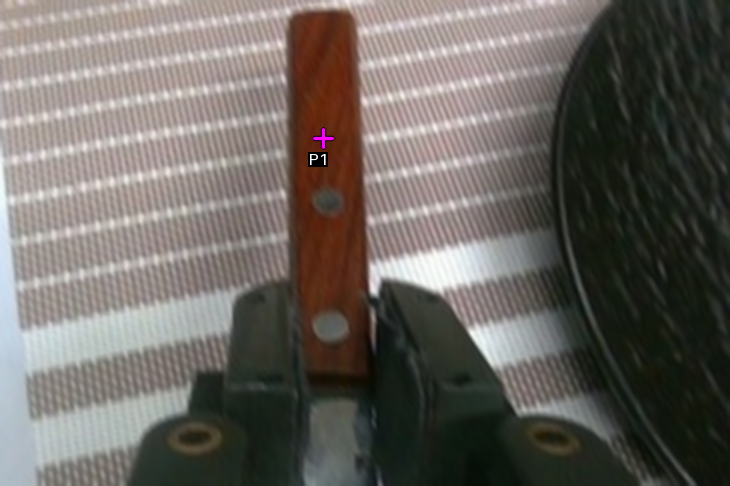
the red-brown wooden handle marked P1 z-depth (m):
0.12
